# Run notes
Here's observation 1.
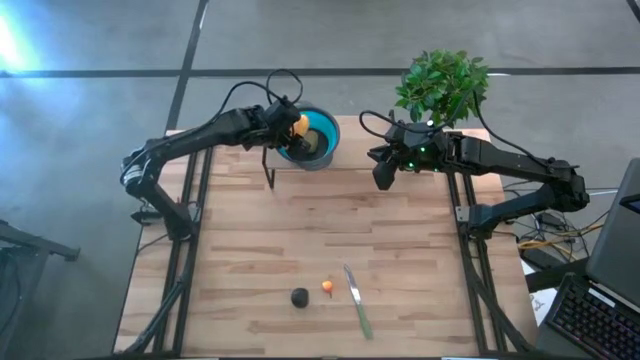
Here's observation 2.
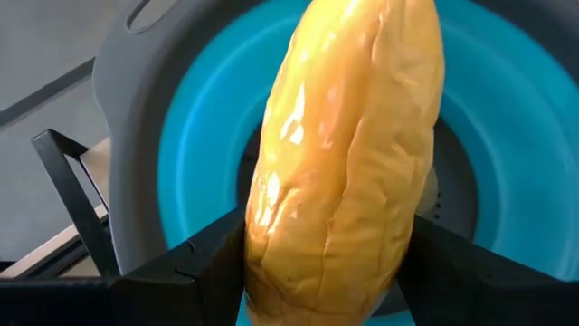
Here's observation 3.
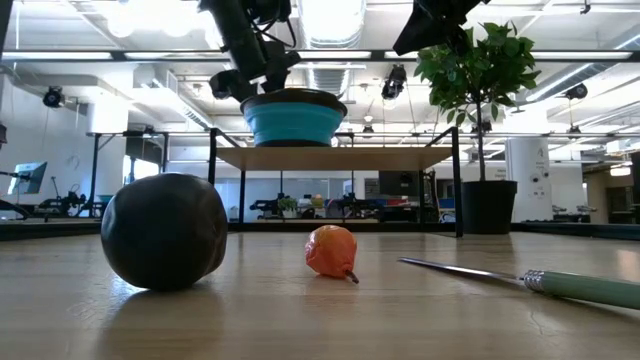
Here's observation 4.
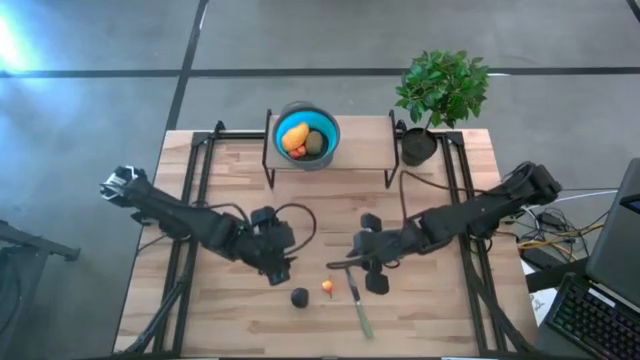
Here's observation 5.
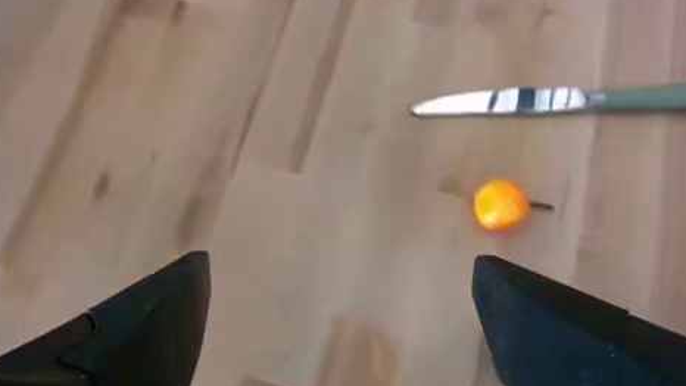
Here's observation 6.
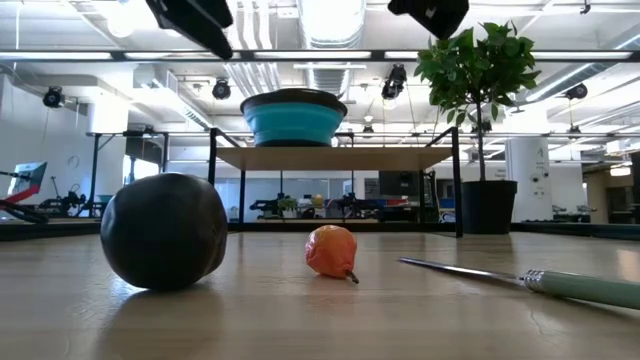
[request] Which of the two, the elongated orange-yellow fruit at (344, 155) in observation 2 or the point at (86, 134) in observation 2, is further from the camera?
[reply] point at (86, 134) in observation 2
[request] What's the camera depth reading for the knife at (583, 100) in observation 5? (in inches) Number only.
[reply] 13.0
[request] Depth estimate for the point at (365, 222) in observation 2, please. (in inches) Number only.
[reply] 2.6
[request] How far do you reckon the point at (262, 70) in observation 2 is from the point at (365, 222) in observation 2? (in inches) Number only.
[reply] 4.5
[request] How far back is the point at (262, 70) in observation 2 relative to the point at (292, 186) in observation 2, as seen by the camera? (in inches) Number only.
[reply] 3.5
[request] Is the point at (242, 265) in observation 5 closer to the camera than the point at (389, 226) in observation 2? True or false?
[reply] False
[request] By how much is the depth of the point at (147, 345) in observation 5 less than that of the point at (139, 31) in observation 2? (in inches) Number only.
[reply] 1.8
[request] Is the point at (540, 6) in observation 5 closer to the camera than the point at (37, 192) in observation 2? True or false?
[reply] True
